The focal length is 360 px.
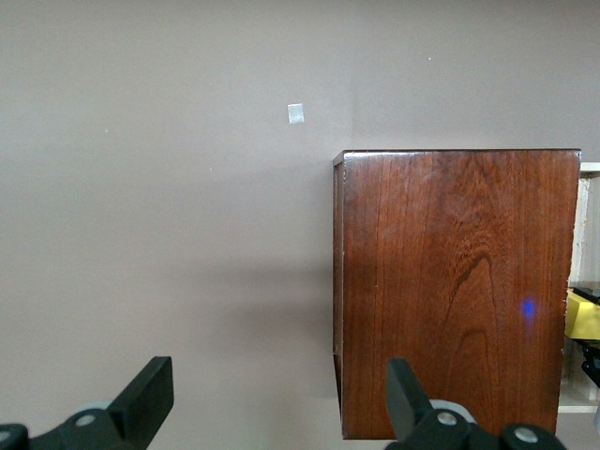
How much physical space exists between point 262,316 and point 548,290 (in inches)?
16.74

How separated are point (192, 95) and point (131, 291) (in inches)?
13.79

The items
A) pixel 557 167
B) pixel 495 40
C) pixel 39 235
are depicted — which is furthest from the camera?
pixel 39 235

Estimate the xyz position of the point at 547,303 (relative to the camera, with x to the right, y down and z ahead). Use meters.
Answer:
(0.277, 0.084, 0.409)

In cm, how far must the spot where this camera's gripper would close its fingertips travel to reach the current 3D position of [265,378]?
53.0

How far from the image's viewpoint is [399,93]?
0.580 meters

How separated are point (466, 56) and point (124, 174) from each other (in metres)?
0.588

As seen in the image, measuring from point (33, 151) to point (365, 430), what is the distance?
666 mm

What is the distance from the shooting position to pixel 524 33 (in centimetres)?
56.4

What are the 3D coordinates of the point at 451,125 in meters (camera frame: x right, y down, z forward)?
(0.241, -0.168, 0.586)

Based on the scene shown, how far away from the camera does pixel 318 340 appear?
639mm

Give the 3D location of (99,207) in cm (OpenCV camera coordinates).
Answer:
(-34.5, -3.6, 61.3)

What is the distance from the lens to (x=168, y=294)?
2.074ft

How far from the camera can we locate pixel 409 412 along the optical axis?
0.114 metres

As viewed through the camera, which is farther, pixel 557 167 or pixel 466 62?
pixel 466 62

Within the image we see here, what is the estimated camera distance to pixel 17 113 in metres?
0.595

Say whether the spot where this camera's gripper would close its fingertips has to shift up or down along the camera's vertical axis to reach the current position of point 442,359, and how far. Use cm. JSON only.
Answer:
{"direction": "down", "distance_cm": 8.9}

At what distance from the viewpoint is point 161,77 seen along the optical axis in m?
0.582

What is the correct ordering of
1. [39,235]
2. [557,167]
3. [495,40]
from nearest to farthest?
[557,167], [495,40], [39,235]

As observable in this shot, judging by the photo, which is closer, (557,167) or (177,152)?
(557,167)

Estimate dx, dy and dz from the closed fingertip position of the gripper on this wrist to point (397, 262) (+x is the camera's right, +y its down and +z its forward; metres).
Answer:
(0.116, -0.026, 0.240)

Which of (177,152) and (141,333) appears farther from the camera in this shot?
(141,333)

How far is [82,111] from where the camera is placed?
0.592 meters

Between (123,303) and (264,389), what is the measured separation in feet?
0.967

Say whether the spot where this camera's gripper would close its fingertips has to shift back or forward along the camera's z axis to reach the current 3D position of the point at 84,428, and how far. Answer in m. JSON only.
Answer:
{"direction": "back", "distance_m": 0.062}

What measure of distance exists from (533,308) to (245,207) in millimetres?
430

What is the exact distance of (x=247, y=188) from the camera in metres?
0.605
